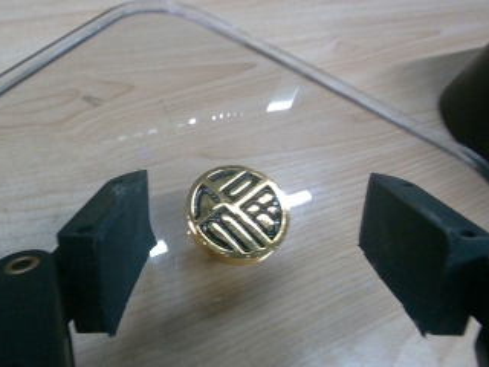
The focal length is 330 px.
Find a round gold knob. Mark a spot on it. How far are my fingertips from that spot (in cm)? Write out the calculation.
Where the fingertips would meet: pixel (254, 205), depth ≈ 11.4 cm
Round gold knob: pixel (236, 210), depth ≈ 10.3 cm
Ahead = object depth − fingertip depth = 10.3 − 11.4 = -1.1 cm
Right of the fingertips ≈ -0.7 cm
Down from the fingertips ≈ 0.1 cm
Distance = √(ahead² + right² + down²) = √((-1.1)² + (-0.7)² + 0.1²) = 1.3 cm
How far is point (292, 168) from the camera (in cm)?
15.8
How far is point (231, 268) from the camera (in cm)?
12.7
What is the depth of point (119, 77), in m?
0.169
